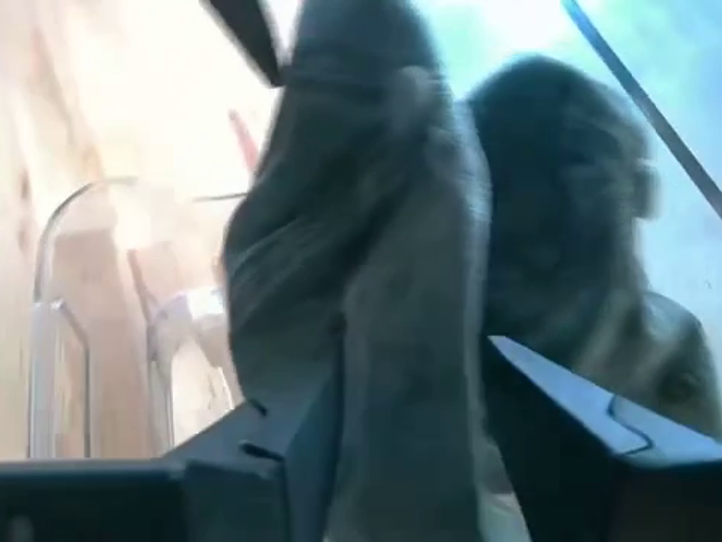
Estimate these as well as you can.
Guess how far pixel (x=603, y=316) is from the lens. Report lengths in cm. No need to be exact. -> About 13 centimetres from the camera.
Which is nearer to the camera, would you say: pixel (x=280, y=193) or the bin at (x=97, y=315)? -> Pixel (x=280, y=193) is closest.
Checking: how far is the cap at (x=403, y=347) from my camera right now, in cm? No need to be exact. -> Looks like 10 centimetres.
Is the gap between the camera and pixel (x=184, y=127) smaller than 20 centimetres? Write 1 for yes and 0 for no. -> 0
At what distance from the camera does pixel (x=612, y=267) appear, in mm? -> Maybe 135 millimetres.
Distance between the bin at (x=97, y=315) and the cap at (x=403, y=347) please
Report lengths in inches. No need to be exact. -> My estimate is 10 inches.
